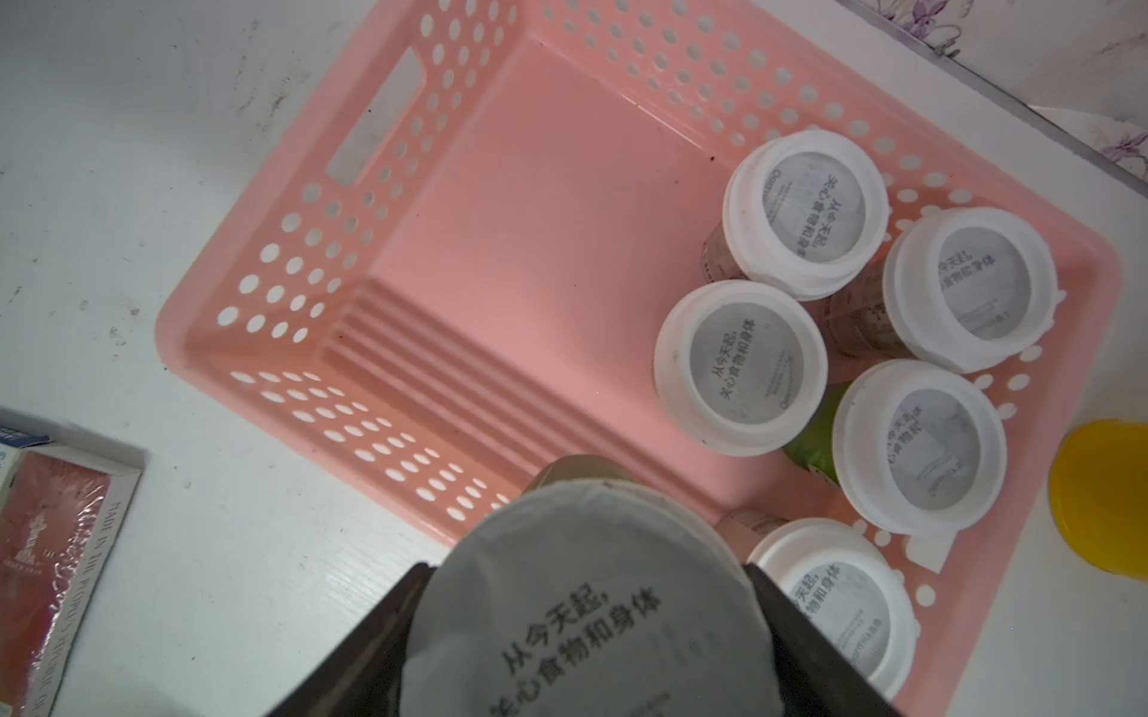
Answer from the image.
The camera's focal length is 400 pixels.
[request] In standard image coordinates, is the x value of the yogurt cup at <799, 232> less than half the image width?
A. no B. yes
[reply] A.
[request] To centre the yogurt cup at <799, 232> in the shot, which way should the camera pan, right or left?
A. left B. right
[reply] B.
